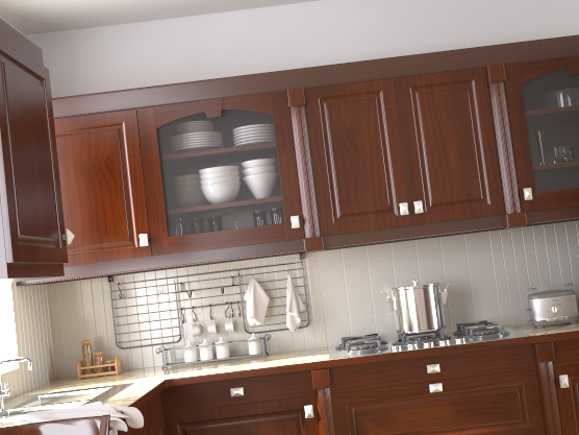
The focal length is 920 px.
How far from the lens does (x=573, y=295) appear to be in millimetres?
3927

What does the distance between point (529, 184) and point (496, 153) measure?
0.19 metres

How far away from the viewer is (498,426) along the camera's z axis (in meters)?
3.69

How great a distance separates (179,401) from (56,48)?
182 cm

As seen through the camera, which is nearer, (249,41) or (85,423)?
(85,423)

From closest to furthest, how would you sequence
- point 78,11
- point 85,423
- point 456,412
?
point 85,423 → point 456,412 → point 78,11

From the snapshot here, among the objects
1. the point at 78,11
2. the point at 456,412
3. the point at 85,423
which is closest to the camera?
the point at 85,423

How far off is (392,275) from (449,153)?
723mm

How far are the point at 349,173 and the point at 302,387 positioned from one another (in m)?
0.90

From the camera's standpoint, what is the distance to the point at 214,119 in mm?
3910

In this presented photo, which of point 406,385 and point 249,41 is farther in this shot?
point 249,41

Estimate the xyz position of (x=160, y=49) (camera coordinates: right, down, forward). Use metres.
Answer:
(-0.61, -0.80, 4.40)

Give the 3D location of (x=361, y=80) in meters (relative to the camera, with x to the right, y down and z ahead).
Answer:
(0.31, -0.58, 3.91)

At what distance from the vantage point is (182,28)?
440cm

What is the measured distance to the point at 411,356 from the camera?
3663 millimetres

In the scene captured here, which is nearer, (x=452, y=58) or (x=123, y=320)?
(x=452, y=58)

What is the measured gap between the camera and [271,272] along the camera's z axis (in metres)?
4.32

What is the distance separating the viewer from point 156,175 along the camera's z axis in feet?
12.8

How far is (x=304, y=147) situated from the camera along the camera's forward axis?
3859 mm

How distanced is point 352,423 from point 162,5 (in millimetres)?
2027

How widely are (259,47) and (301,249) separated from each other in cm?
109

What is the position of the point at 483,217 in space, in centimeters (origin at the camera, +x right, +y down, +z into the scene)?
(82, 0, 386)

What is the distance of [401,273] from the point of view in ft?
14.1
